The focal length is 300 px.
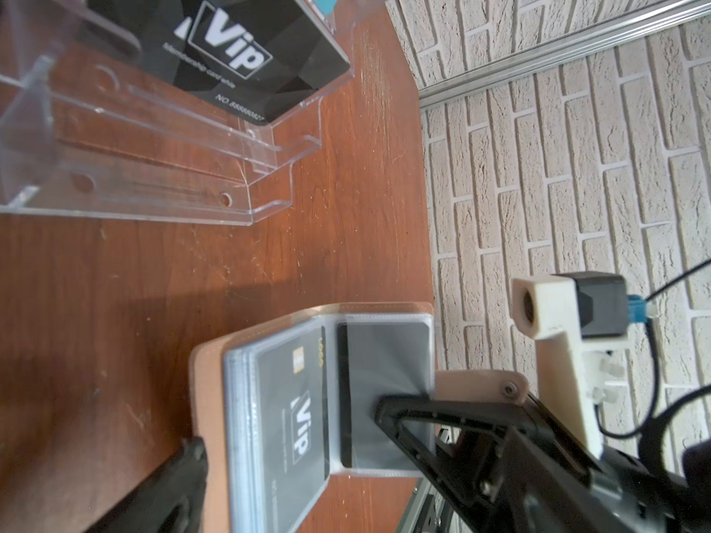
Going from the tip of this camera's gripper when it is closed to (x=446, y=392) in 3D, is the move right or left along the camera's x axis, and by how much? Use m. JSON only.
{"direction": "right", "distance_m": 0.056}

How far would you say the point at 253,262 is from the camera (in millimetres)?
177

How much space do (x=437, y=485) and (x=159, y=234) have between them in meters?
0.188

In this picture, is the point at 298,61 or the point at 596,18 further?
the point at 596,18

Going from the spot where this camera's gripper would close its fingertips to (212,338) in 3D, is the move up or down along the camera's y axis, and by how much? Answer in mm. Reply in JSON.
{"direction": "up", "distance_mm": 21}

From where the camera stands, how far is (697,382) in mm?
502

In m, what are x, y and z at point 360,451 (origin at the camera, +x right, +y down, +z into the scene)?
(0.003, 0.106, 0.179)

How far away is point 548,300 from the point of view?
15.6 cm

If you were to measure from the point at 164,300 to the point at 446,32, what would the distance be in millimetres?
687

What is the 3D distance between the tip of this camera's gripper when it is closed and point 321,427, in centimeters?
8.7

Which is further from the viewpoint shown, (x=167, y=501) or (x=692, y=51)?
(x=692, y=51)

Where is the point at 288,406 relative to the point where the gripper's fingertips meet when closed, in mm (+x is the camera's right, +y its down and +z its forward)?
(-31, 9, 49)

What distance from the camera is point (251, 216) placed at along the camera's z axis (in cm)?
17.7

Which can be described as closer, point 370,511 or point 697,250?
point 370,511

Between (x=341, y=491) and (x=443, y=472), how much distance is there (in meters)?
0.111

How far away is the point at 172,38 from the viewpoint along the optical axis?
0.315 ft

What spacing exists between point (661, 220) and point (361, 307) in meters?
0.670

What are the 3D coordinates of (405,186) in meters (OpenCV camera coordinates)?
(0.086, -0.128, 0.523)

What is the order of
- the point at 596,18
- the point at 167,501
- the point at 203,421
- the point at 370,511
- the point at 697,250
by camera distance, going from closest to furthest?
the point at 167,501, the point at 203,421, the point at 370,511, the point at 697,250, the point at 596,18

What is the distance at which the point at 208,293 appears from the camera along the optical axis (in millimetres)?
146

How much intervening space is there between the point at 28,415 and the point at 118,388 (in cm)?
2.4

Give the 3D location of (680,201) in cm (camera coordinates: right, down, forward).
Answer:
(57.9, -10.7, 53.5)

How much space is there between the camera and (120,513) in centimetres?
6.3

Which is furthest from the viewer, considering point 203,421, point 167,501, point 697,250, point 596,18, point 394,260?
point 596,18

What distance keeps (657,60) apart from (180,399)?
88.1 cm

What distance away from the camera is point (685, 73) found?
1.808 feet

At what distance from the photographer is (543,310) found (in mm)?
156
